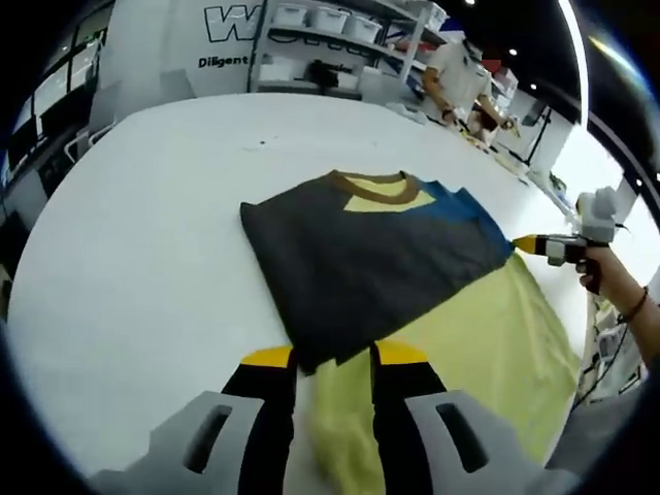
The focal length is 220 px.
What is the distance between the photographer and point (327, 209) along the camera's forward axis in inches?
8.52

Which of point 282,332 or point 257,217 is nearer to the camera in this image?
point 282,332

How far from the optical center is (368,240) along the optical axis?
19.8cm

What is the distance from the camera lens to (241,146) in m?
0.29

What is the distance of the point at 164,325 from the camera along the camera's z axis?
0.11 metres

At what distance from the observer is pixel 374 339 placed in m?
0.13

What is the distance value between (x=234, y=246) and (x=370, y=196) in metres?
0.16

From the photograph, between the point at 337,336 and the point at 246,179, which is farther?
the point at 246,179

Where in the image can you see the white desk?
[145,205]

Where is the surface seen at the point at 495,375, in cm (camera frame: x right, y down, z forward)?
(13.8, 11.0, 12.5)

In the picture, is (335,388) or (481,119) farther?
(481,119)

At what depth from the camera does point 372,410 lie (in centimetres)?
10.1

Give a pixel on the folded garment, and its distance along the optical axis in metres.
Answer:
(371, 263), 0.179 metres

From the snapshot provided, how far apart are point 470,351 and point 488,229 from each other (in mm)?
213

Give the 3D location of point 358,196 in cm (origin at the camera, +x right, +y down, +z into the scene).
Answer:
(2.7, -5.9, 24.7)

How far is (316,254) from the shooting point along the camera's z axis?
173 millimetres

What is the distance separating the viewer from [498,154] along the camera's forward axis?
1.24 meters

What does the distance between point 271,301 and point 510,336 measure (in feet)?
0.76

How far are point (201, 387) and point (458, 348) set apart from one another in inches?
7.19
